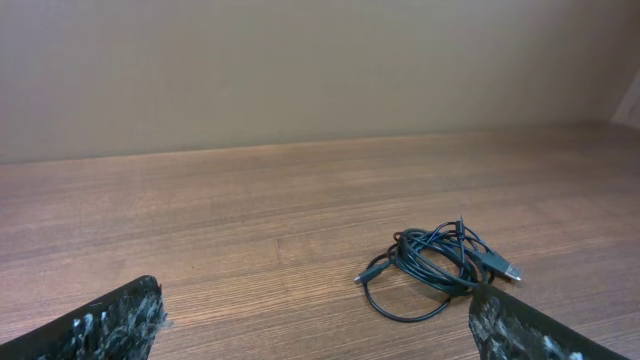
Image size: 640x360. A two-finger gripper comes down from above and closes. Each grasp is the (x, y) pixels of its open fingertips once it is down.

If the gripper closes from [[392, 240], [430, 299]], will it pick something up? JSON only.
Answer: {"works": true}

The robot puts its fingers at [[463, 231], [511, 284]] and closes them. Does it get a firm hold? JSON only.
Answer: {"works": false, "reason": "slips"}

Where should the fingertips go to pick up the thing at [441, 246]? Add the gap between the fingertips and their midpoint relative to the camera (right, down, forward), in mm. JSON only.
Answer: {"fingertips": [[380, 235], [442, 264]], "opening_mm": 76, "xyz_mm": [101, 77, 368]}

